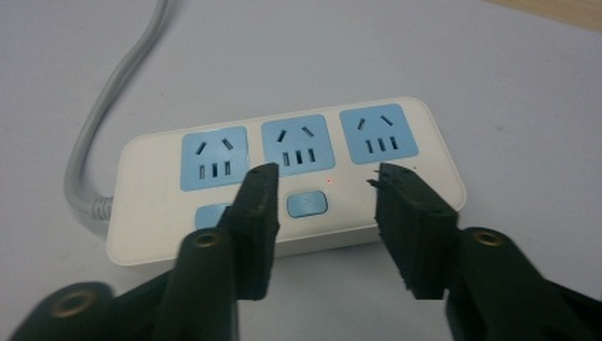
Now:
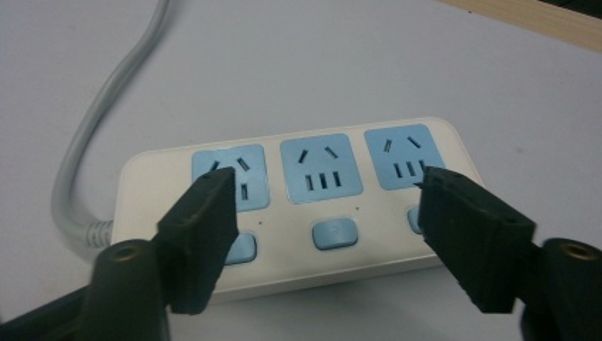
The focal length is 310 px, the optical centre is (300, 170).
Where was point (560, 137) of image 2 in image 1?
[541, 114]
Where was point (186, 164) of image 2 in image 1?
[177, 145]
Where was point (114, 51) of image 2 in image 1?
[119, 48]
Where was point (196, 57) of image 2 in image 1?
[193, 50]
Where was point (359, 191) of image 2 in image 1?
[331, 165]
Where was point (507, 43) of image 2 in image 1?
[495, 24]
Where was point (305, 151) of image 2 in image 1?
[284, 131]
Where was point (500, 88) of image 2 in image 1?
[484, 69]
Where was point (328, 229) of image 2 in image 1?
[301, 200]
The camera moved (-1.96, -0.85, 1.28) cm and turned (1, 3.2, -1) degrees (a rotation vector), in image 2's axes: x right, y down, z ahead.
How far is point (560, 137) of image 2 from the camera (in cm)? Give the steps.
Same point in image 1: (541, 114)
Lens distortion: small
With the camera's turn undone = (541, 114) rotated by (-1, -3.2, 1) degrees = (515, 126)
Shift in x = 515 - 560 = -45 px
Pixels from centre = 515 - 300 = 215 px
Depth = (focal length × move right - pixels from centre × move ahead) / shift = (310 × (-1.96) - 215 × 1.28) / (-45) = (-607.6 - 275.2) / (-45) = -882.8 / (-45) = 19.6 cm
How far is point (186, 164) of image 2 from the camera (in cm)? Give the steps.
Same point in image 1: (177, 145)
Lens distortion: small
With the camera's turn undone = (177, 145) rotated by (-1, -3.2, 1) degrees = (157, 148)
Shift in x = 157 - 186 = -29 px
Pixels from centre = 157 - 300 = -143 px
Depth = (focal length × move right - pixels from centre × move ahead) / shift = (310 × (-1.96) - (-143) × 1.28) / (-29) = (-607.6 - (-183.04)) / (-29) = -424.56 / (-29) = 14.6 cm
